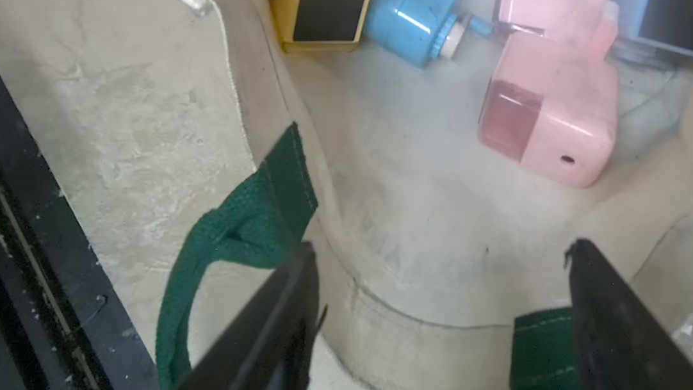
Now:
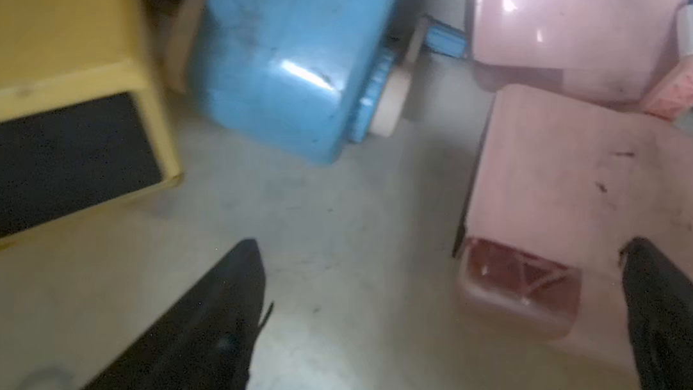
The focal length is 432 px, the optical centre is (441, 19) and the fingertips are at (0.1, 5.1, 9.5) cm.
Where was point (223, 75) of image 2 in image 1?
[382, 3]
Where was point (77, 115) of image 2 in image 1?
out of view
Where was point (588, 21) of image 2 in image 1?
[558, 6]
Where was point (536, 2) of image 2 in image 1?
out of view
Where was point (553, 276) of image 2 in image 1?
[531, 97]
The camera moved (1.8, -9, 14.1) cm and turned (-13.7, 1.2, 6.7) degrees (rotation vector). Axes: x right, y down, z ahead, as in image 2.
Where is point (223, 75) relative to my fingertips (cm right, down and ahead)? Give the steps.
In image 1: (382, 3)
Lens distortion: small
Corrected for the turn = (382, 3) rotated by (13.7, -1.2, -6.7) degrees = (363, -95)
Disparity in y = -95 - 75 = -170 px
Pixels from centre = -95 - 19 = -114 px
Depth = (focal length × move down - pixels from centre × move ahead) / disparity = (432 × (-9) - (-114) × 14.1) / (-170) = (-3888 - (-1607.4)) / (-170) = -2280.6 / (-170) = 13.4 cm
Right of the camera = (x - centre x) × depth / focal length = (223 - 441) × 13.4 / 432 = -6.8 cm
Down from the camera = (y - centre y) × depth / focal length = (75 - 19) × 13.4 / 432 = 1.7 cm
From the fingertips = (right, down, depth) - fingertips = (-6.8, 1.7, 13.4) - (0.1, 5.1, 9.5) = (-6.9, -3.4, 3.9) cm
Between the fingers? no
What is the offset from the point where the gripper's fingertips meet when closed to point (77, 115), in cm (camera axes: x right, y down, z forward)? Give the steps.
In image 1: out of view, so can't triangulate
Depth by eye ≈ 9.8 cm
Right of the camera ≈ -8.3 cm
Down from the camera ≈ 2.0 cm
From the fingertips = (right, down, depth) - fingertips = (-8.3, 2.0, 9.8) - (0.1, 5.1, 9.5) = (-8.4, -3.1, 0.3) cm
Between the fingers? no
